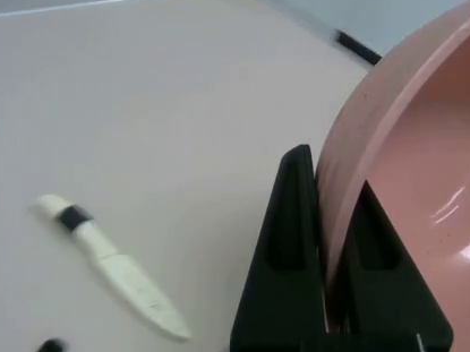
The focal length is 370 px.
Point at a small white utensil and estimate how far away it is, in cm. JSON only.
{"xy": [112, 269], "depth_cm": 34.8}
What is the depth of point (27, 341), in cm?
30.0
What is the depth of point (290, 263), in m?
0.083
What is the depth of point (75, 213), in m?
0.371
